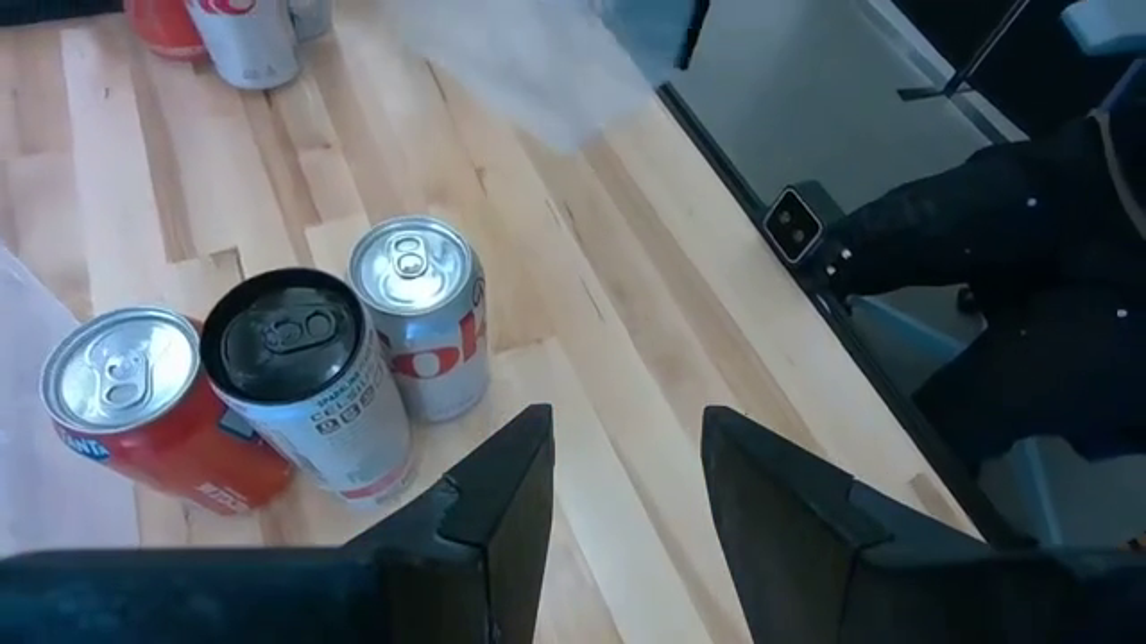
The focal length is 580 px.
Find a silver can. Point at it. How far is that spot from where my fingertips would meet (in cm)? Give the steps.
Where the fingertips would meet: pixel (631, 429), depth ≈ 11.0 cm
Silver can: pixel (292, 356), depth ≈ 19.9 cm
Ahead = object depth − fingertip depth = 19.9 − 11.0 = 8.9 cm
Right of the fingertips ≈ -10.8 cm
Down from the fingertips ≈ -0.9 cm
Distance = √(ahead² + right² + down²) = √(8.9² + (-10.8)² + (-0.9)²) = 14.0 cm
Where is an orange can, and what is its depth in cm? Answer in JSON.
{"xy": [156, 33], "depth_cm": 44.1}
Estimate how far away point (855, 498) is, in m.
0.07
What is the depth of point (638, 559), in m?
0.33
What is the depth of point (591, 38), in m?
0.55
